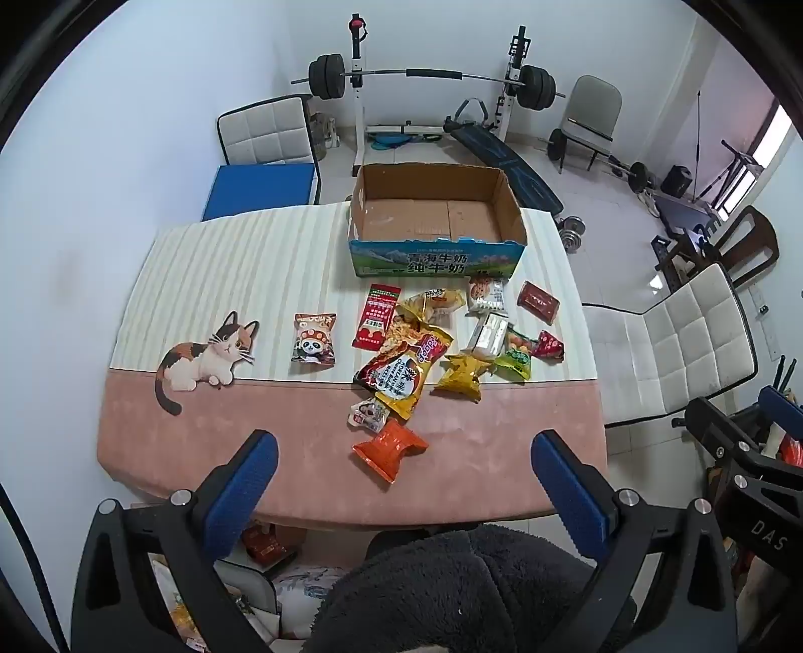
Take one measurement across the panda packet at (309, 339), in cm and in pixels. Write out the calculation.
Real size ≈ 6.6 cm
Edge pixels: (295, 339), (332, 340)
Apparent size = √((332 − 295)² + (340 − 339)²) = 37 px
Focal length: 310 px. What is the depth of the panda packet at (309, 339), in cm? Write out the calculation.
Depth = focal length × real size ÷ apparent size = 310 × 6.6 ÷ 37 = 55.3 cm
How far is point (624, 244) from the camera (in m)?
1.599
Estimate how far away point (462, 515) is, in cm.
42.7
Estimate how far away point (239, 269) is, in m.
0.622
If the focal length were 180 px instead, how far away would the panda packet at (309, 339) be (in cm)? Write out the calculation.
Depth = focal length × real size ÷ apparent size = 180 × 6.6 ÷ 37 = 32.1 cm
